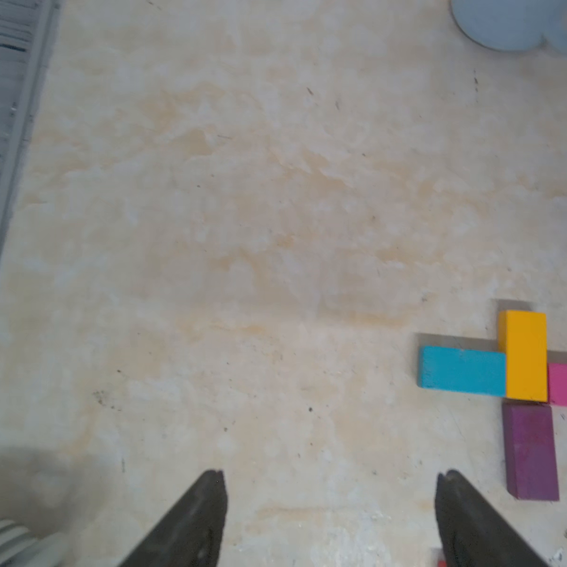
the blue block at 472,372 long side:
0.061 m
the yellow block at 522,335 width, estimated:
0.029 m
